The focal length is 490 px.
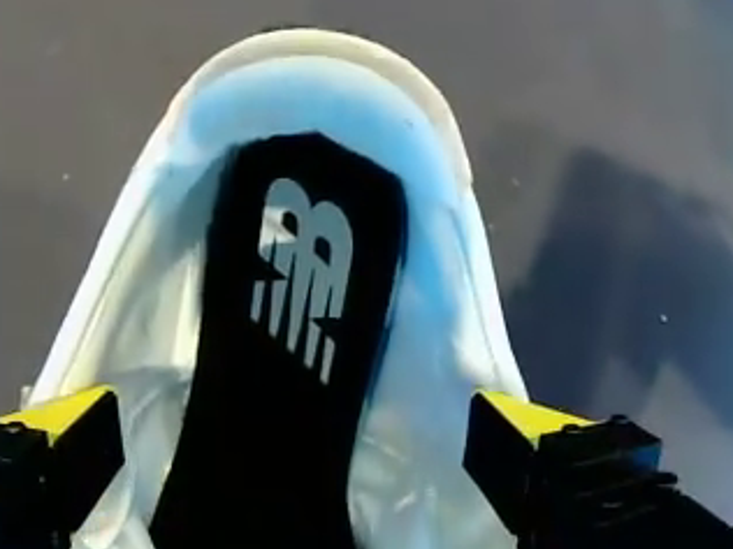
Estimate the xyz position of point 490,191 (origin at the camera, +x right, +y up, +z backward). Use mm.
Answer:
(53, 34, -200)

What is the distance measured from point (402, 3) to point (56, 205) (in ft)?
0.549

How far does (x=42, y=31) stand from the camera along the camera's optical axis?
0.503 feet

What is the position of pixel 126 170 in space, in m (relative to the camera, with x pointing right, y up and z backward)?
(-0.091, 0.039, -0.166)

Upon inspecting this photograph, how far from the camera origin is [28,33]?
152 millimetres

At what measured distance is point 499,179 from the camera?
0.200 m

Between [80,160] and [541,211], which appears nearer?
[80,160]

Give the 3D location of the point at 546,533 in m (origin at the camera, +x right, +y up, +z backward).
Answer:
(0.032, -0.044, -0.071)

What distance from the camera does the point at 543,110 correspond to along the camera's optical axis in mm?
204

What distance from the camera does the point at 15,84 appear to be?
0.152 m

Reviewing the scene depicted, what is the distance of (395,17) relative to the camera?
0.187 m

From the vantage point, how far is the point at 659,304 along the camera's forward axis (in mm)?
226

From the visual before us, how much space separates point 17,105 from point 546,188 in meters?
0.231

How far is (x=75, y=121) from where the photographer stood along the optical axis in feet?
0.526

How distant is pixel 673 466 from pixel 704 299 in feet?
0.332

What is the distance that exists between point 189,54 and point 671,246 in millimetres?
253

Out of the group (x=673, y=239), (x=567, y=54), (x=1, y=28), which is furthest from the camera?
(x=673, y=239)

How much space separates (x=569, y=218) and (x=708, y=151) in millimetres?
123

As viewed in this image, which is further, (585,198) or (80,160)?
(585,198)

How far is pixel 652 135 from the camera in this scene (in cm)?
22.1

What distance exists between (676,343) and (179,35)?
0.289 meters

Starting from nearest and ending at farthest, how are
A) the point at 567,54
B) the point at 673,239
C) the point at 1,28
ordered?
the point at 1,28 < the point at 567,54 < the point at 673,239

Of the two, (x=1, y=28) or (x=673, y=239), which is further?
(x=673, y=239)
